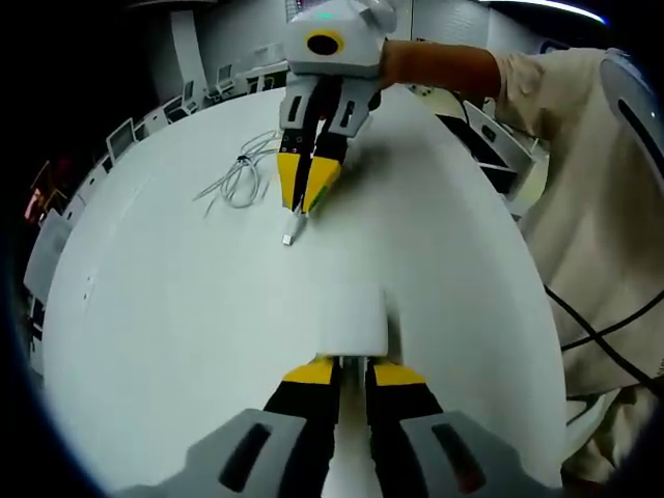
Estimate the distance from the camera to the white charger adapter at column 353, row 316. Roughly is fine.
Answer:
about 4 inches
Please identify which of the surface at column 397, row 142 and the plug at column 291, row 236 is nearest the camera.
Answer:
the plug at column 291, row 236
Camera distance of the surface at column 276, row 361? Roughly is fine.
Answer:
about 5 inches
